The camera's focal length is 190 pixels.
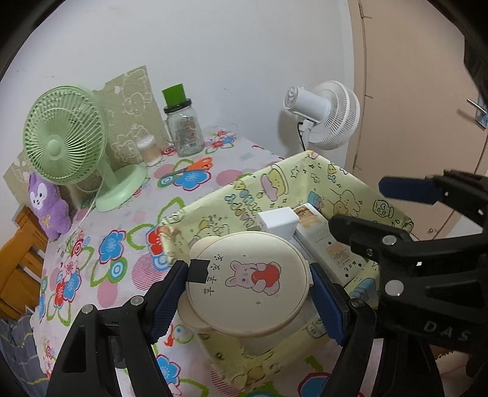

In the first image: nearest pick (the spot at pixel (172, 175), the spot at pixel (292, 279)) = spot at pixel (292, 279)
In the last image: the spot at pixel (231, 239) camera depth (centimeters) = 12.7
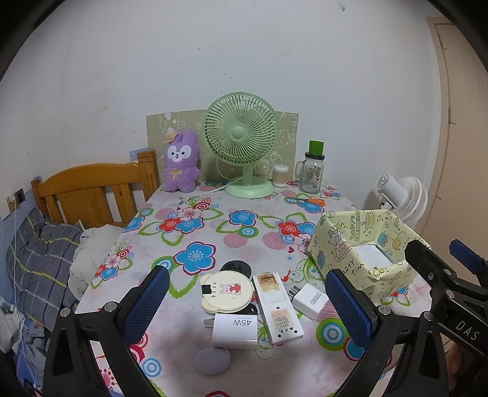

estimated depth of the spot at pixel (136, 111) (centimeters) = 57.2
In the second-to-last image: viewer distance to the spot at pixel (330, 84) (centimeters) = 53.3
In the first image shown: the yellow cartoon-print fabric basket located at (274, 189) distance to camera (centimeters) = 21.4
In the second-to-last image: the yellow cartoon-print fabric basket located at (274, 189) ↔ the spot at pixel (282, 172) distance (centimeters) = 2.2
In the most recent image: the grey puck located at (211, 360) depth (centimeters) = 17.9
